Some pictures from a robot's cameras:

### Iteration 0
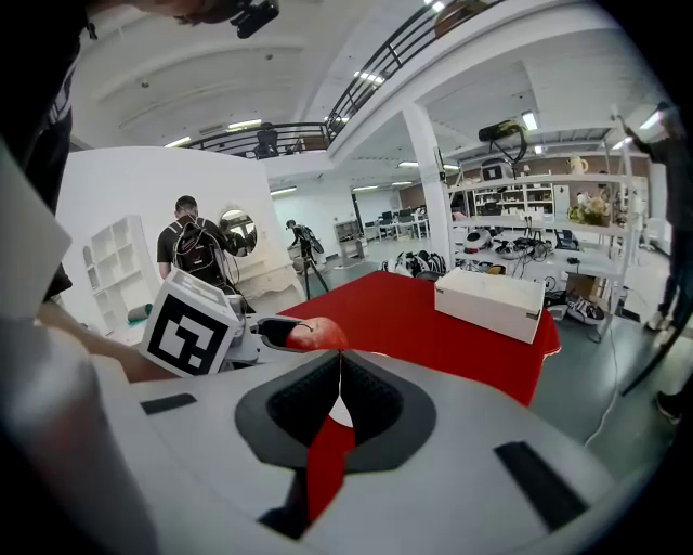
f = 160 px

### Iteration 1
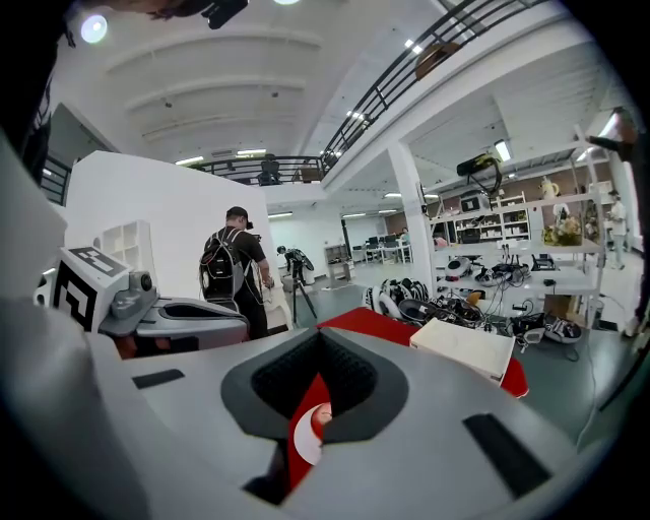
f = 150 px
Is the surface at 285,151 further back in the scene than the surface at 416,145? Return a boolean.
True

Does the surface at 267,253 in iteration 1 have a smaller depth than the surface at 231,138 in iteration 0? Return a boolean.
True

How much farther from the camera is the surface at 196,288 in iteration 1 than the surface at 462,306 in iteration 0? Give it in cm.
139.8 centimetres

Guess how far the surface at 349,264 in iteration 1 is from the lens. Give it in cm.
Approx. 516.2 centimetres

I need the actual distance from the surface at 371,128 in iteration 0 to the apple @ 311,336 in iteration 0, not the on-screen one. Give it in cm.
Approx. 315.0 centimetres

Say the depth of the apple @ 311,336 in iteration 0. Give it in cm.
Approx. 18.7 centimetres

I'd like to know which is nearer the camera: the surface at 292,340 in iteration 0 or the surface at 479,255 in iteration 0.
The surface at 292,340 in iteration 0

